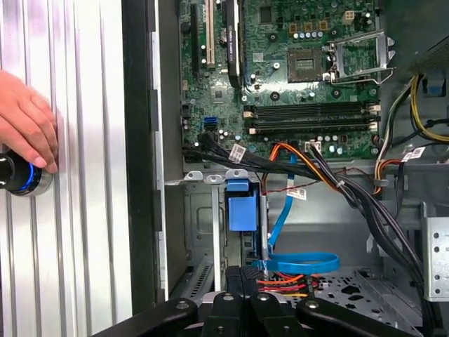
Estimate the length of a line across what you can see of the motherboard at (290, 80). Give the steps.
True span: about 23.2 cm
Edge pixels: (182, 80), (372, 80)
Span in pixels = 372 - 182 = 190 px
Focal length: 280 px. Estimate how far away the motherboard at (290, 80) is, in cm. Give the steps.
Depth = focal length * true span / span in pixels = 280 * 23.2 / 190 = 34.2 cm
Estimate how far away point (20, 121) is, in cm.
36.0
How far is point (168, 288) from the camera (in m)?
0.214
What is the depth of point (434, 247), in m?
0.198
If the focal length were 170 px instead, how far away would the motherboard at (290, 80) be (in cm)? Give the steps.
Depth = focal length * true span / span in pixels = 170 * 23.2 / 190 = 20.8 cm
